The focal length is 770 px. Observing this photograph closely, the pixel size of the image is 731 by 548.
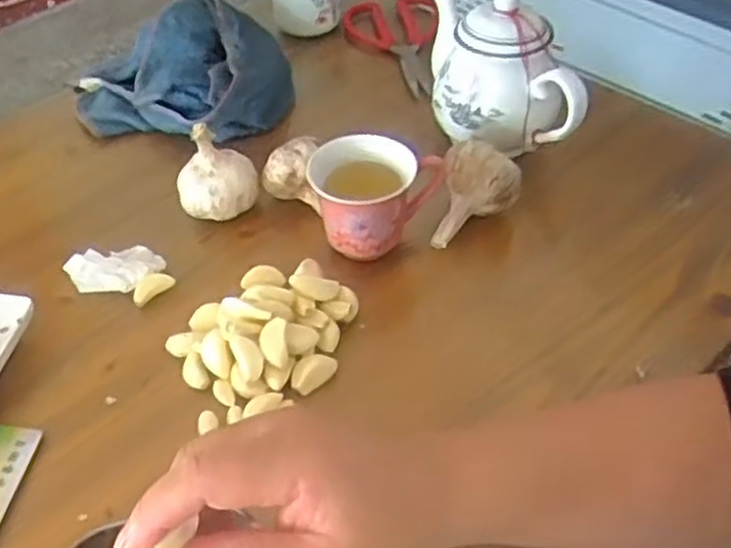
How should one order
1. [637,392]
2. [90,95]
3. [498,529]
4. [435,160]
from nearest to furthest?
[498,529]
[637,392]
[435,160]
[90,95]

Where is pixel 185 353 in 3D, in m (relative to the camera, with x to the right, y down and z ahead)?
(-0.116, 0.051, 0.493)

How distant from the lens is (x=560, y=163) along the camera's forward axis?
2.053 ft

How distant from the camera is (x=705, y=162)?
0.631 metres

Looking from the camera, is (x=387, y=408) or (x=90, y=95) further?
(x=90, y=95)

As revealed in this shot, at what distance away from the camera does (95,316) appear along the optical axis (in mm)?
528

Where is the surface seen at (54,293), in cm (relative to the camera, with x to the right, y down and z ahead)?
(-22.6, 1.4, 54.9)

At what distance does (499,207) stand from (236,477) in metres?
0.326

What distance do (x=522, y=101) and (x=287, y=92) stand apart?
8.22 inches

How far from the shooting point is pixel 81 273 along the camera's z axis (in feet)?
1.748

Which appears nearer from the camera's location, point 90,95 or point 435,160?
point 435,160

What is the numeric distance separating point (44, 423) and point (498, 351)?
0.291 meters

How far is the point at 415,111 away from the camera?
71.6 centimetres

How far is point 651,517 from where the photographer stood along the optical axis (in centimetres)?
37.3

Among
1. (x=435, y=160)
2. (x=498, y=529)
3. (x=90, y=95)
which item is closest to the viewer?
(x=498, y=529)

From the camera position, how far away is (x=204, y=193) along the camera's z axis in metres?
0.564

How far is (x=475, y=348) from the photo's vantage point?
0.505 meters

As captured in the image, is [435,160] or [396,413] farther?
[435,160]

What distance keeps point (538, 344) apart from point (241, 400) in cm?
19.2

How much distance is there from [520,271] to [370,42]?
13.06 inches

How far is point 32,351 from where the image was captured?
0.502m

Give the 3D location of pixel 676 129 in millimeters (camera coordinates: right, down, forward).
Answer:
(259, -121, 662)

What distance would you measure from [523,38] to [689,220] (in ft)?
0.589
